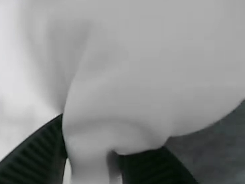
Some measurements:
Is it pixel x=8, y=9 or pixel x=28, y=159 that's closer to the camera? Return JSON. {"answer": "pixel x=28, y=159"}
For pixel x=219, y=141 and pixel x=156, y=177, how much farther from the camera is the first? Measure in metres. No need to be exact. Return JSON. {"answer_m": 0.06}
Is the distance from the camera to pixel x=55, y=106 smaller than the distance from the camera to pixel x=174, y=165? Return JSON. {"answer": false}
